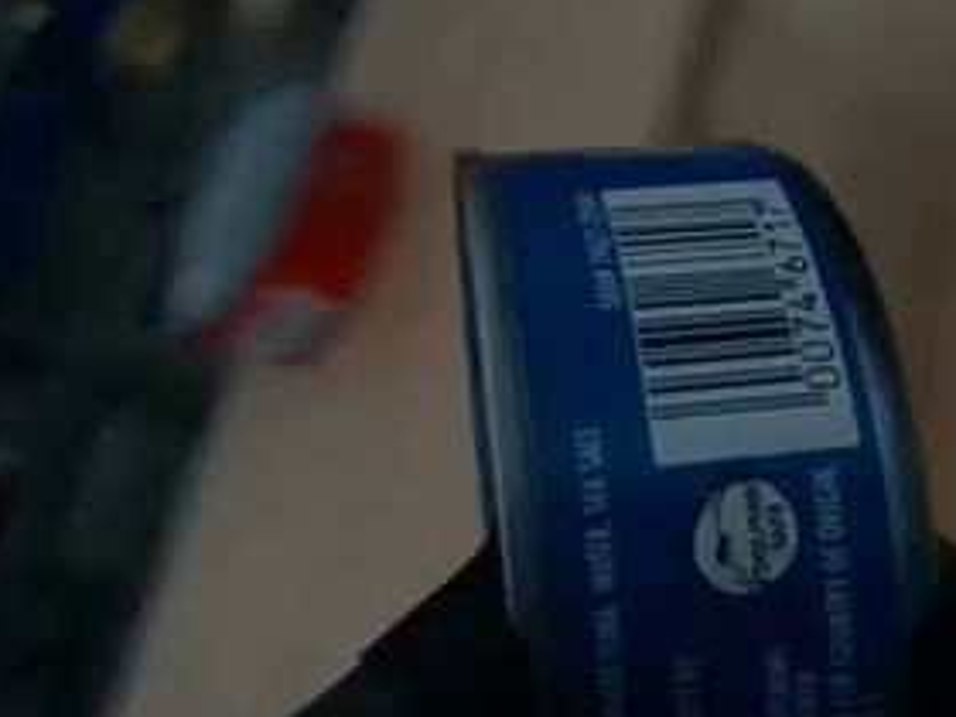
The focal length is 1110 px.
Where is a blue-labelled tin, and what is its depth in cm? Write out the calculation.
Pixel: (687, 380)
Edge pixels: (505, 563), (924, 504)
Apparent span = sqrt((924 - 505)^2 + (563 - 504)^2) = 423 px
Real span: about 3.3 cm
Depth = focal length * real span / apparent span = 1110 * 3.3 / 423 = 8.7 cm
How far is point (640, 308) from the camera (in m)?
0.09
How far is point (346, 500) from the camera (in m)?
0.29
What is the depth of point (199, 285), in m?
0.33
